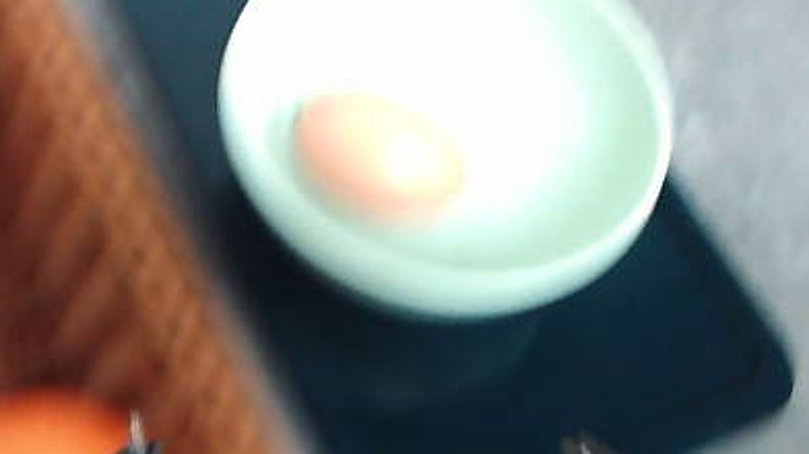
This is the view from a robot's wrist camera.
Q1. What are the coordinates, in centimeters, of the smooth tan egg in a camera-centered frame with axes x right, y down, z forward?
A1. [0.4, -2.9, 32.9]

